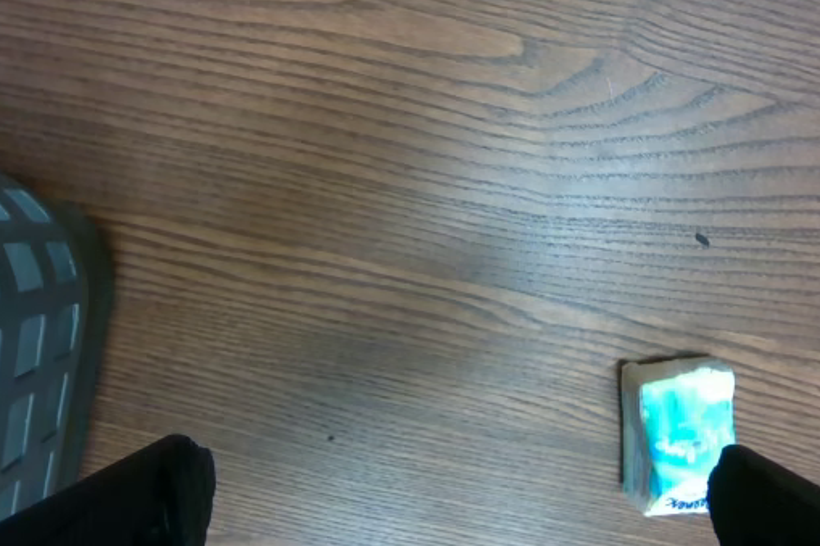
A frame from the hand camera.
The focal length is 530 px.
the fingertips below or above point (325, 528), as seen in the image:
above
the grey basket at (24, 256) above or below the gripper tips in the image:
above
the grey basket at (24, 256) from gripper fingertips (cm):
18.3
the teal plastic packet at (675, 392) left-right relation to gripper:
right
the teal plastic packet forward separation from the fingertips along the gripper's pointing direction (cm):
13.1
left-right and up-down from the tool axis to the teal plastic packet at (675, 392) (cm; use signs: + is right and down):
10.5, 8.4
